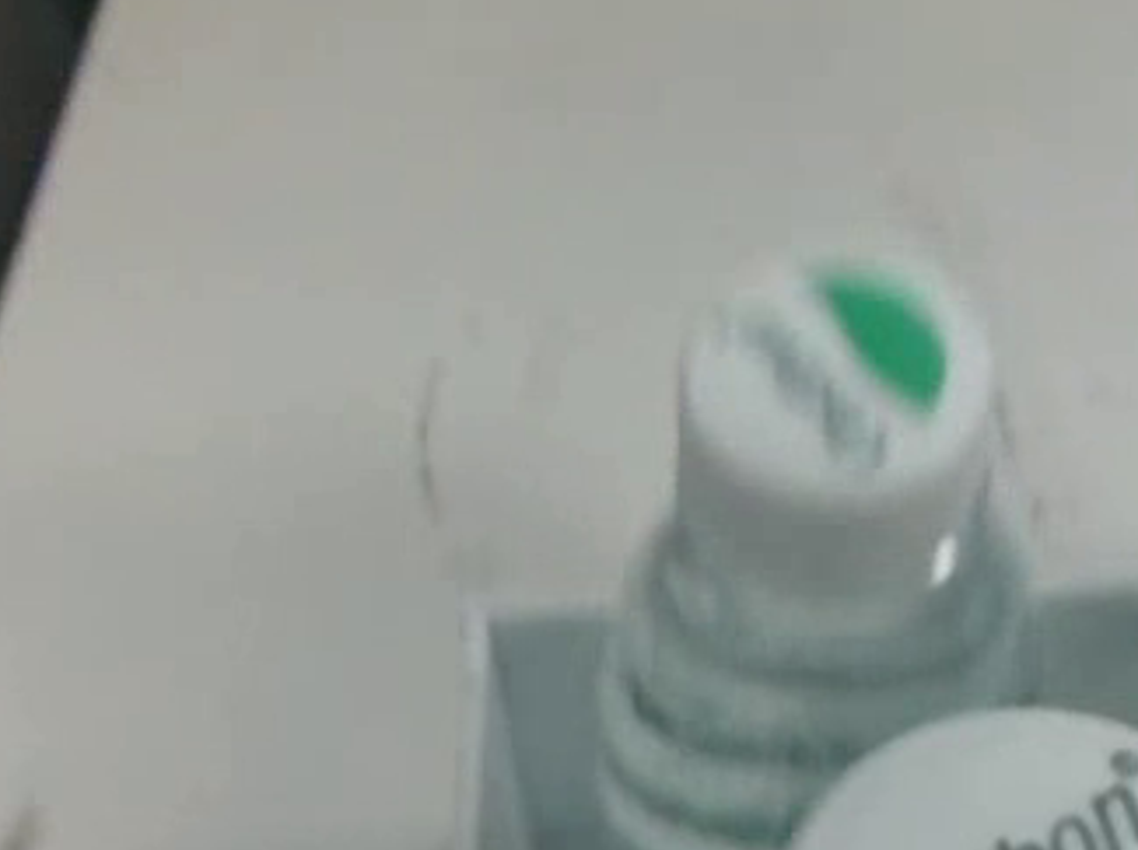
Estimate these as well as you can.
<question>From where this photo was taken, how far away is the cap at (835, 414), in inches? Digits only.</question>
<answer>9.2</answer>
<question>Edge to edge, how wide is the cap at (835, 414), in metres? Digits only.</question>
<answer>0.035</answer>
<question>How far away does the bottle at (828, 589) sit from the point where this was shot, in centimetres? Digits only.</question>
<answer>25.0</answer>
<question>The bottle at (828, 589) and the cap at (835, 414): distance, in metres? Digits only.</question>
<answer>0.025</answer>
